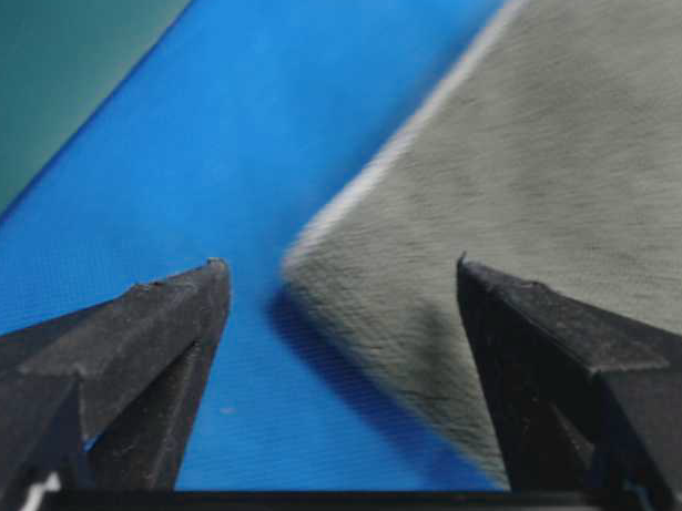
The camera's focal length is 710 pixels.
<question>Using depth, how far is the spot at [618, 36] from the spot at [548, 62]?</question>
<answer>~2.2 centimeters</answer>
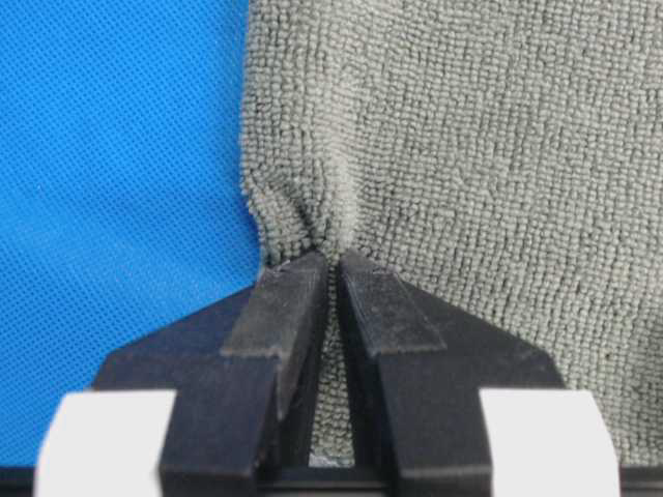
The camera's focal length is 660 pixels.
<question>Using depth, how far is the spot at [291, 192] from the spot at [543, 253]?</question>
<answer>~6.0 centimeters</answer>
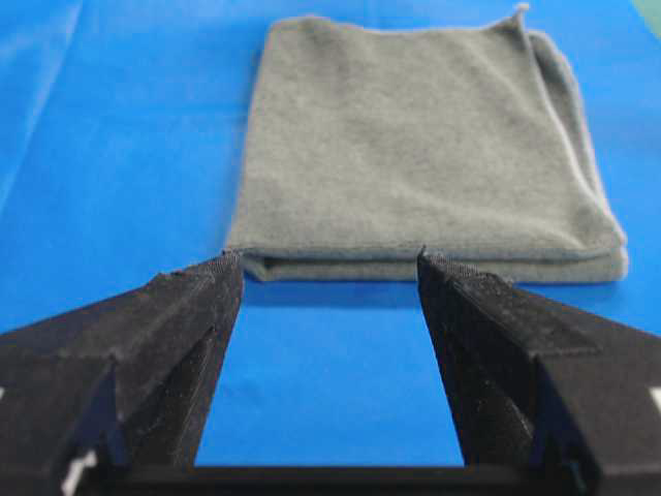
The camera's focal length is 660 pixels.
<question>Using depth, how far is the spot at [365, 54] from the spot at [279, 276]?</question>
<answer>~21.3 centimeters</answer>
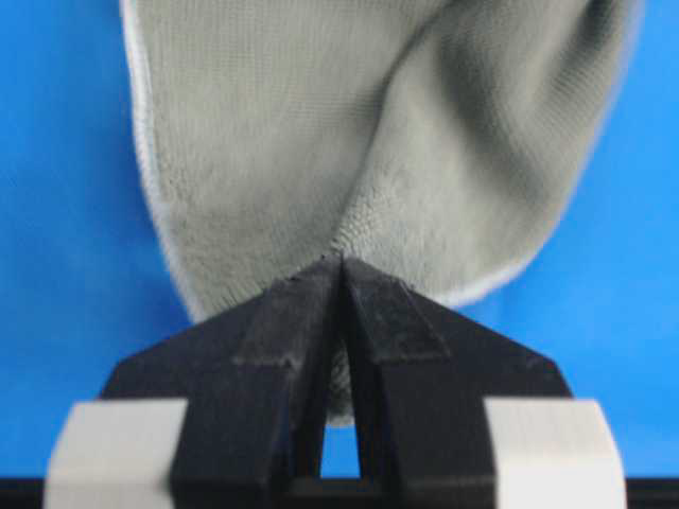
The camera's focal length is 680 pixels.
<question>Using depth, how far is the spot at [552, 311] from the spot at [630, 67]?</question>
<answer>~9.8 centimeters</answer>
